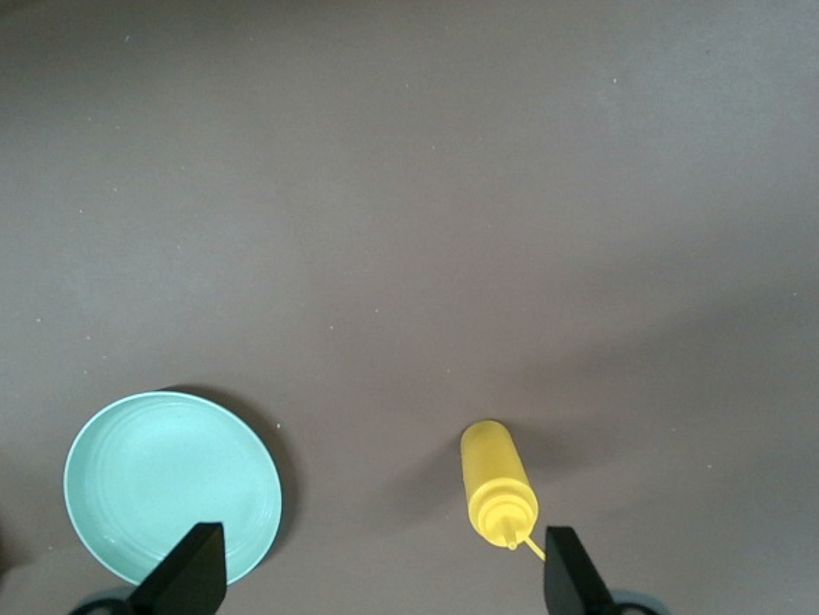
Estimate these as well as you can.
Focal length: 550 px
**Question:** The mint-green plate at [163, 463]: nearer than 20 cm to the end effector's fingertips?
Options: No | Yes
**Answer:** No

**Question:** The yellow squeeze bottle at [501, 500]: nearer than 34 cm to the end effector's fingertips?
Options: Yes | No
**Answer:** Yes

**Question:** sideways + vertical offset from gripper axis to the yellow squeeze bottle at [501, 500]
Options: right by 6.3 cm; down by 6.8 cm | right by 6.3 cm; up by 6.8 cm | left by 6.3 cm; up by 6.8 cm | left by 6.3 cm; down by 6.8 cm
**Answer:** right by 6.3 cm; down by 6.8 cm

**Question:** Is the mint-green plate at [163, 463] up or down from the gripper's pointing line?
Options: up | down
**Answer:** down

